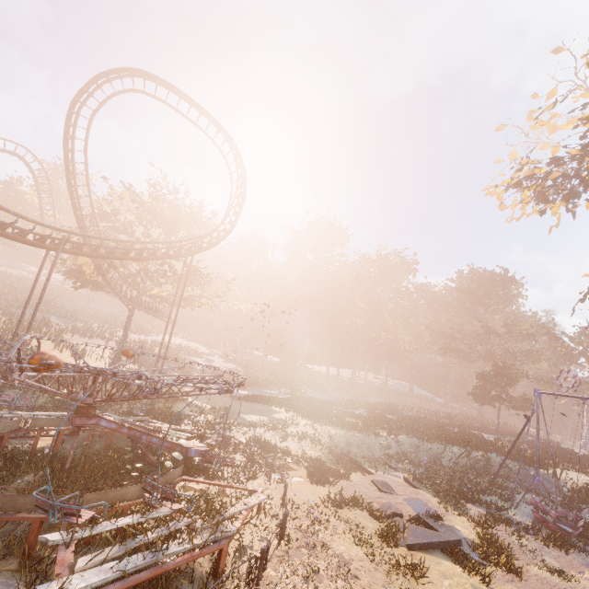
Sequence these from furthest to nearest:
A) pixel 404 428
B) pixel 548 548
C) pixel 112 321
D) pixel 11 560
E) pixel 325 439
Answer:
pixel 112 321
pixel 404 428
pixel 325 439
pixel 548 548
pixel 11 560

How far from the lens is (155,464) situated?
11.4m

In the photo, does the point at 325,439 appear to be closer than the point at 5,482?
No

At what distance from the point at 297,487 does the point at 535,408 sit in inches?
555

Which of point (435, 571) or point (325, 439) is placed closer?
point (435, 571)

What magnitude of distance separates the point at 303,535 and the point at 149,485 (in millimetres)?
4954

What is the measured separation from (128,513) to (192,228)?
30025mm

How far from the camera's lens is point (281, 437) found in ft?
59.7

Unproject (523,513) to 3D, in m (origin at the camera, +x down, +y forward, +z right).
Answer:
(11.02, 14.78, 11.48)

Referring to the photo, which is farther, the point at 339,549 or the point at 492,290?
the point at 492,290

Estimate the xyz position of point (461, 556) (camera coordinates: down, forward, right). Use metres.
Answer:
(8.22, 9.25, 5.25)

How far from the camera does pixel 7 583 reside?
547 centimetres

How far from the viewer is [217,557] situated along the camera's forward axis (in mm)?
6633

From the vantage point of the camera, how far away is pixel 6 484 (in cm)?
862

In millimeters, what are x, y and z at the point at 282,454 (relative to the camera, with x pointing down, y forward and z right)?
(8446, 15578, -609)

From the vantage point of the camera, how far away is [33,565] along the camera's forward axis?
18.8 feet

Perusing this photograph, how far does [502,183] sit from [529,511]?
22.1 meters

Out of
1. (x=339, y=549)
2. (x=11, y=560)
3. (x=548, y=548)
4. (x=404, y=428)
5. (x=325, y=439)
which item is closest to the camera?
(x=11, y=560)

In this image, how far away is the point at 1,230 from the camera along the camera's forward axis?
48.4 feet

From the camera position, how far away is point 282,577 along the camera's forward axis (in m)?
6.64

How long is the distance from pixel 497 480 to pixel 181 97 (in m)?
35.5

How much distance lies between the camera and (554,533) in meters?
13.5

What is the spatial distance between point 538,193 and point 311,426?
2578 centimetres
